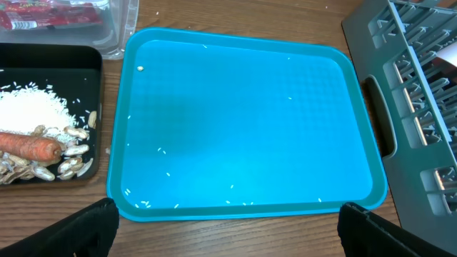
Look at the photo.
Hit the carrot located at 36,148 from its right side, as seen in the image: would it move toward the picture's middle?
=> No
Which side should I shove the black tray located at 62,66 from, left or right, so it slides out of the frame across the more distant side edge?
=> Left
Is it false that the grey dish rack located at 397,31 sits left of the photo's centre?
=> Yes
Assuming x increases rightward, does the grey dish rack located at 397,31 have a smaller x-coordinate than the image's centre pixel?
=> No
